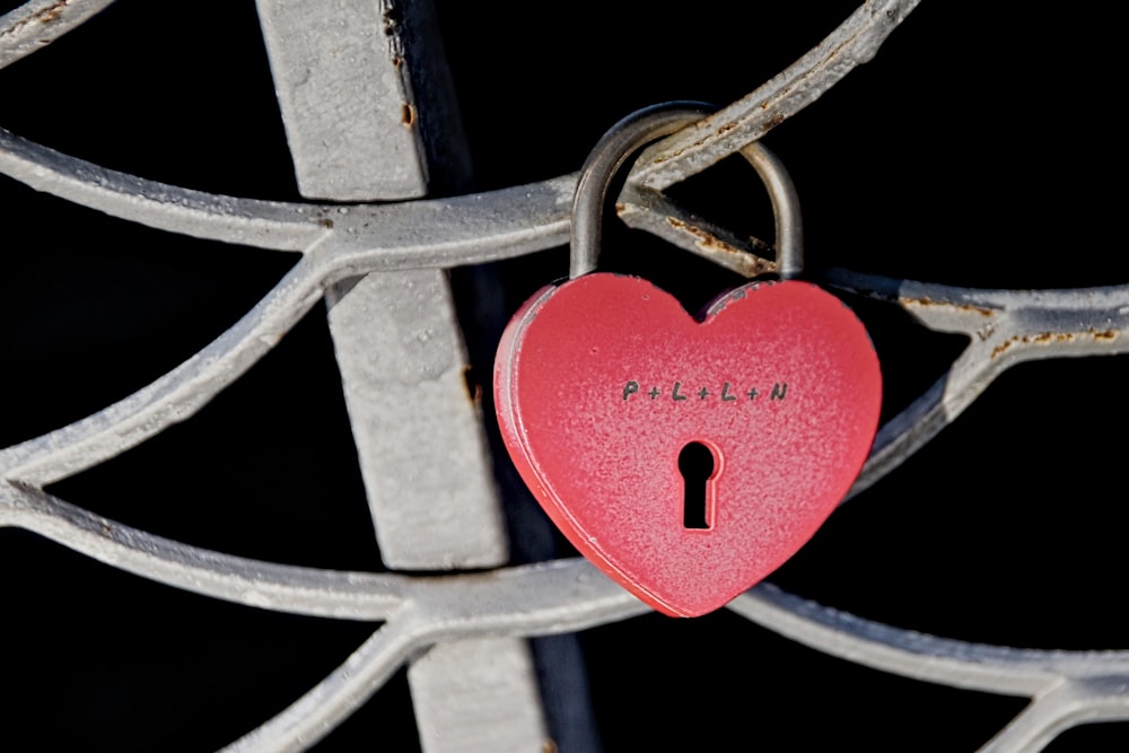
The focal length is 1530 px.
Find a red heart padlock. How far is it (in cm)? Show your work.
Pixel: (677, 402)
Edges: (498, 358), (857, 473)
Apparent span = sqrt((857 - 498)^2 + (473 - 358)^2) = 377 px
True span: about 4.4 cm
Depth = focal length * true span / apparent span = 1530 * 4.4 / 377 = 17.9 cm
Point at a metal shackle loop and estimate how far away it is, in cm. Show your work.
Pixel: (655, 131)
Edges: (580, 174), (797, 196)
Apparent span = sqrt((797 - 580)^2 + (196 - 174)^2) = 218 px
True span: about 2.5 cm
Depth = focal length * true span / apparent span = 1530 * 2.5 / 218 = 17.5 cm
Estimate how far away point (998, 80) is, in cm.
23.7
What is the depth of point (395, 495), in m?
0.204
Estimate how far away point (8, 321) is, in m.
0.257
